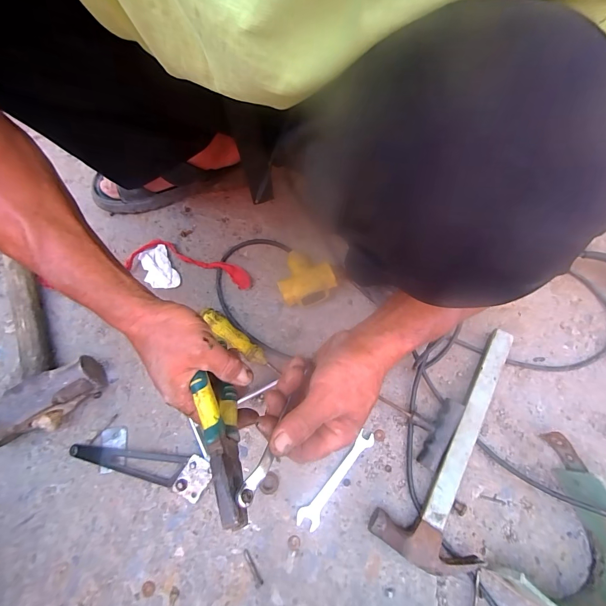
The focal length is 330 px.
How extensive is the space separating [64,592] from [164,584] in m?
0.118

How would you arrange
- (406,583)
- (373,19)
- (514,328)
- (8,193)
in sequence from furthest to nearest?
(514,328)
(406,583)
(8,193)
(373,19)

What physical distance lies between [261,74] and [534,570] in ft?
1.967

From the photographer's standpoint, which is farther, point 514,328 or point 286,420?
point 514,328

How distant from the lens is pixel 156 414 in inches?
17.77

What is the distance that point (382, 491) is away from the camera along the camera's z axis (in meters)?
0.429

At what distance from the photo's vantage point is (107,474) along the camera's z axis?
42.4 cm

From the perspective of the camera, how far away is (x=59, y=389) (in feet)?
1.353

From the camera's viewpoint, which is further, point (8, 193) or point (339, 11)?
point (8, 193)

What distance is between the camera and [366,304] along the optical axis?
525mm

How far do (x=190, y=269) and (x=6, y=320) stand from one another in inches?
11.27

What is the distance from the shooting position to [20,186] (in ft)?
0.861

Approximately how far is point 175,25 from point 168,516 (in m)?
0.501

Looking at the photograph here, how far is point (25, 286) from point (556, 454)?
30.86 inches

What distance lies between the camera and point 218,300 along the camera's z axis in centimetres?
51.1

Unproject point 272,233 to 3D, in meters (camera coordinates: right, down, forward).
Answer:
(-0.052, -0.119, 0.559)

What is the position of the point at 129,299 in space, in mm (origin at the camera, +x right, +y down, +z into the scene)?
(-153, -3, 287)

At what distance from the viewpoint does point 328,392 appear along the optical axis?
0.850 ft

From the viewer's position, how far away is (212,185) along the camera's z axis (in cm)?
58.2

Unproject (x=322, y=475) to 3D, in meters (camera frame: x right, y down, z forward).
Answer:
(0.025, 0.232, 0.435)

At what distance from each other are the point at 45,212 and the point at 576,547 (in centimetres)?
69.4

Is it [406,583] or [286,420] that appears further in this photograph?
[406,583]

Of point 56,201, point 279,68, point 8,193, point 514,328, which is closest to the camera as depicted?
point 279,68
